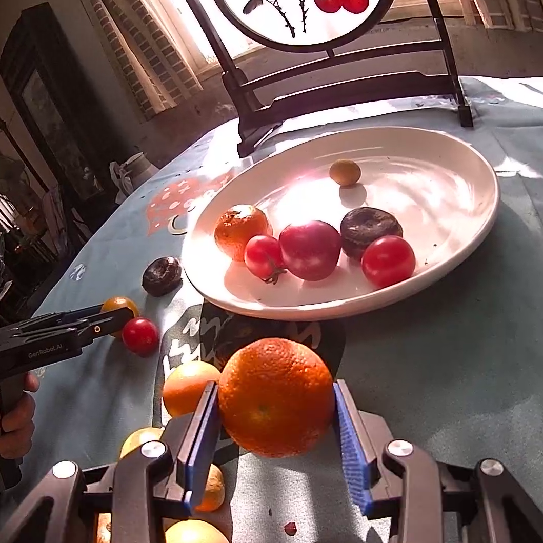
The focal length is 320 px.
- If a ripple spread out evenly in all directions from the camera, which object would it pass first, the orange located at (275, 392) or the dark fruit located at (363, 225)?
= the orange
- To push the orange located at (275, 392) toward the dark fruit located at (363, 225), which side of the orange located at (275, 392) does my hand go on, right or left, from the camera's view?
= left
- Suppose the image is a map with north at the top. Is the dark fruit located at (363, 225) north of the orange located at (275, 392)?
= yes
- If a grayscale depth render shows close things white and distant things black, which would be whiter, the orange located at (275, 392) or the dark fruit located at (363, 225)?
= the orange
- If a box is put right beside the dark fruit located at (363, 225) on its right-hand side in the picture, is it horizontally closer to the orange located at (275, 392) than the dark fruit located at (363, 225) is?
= no
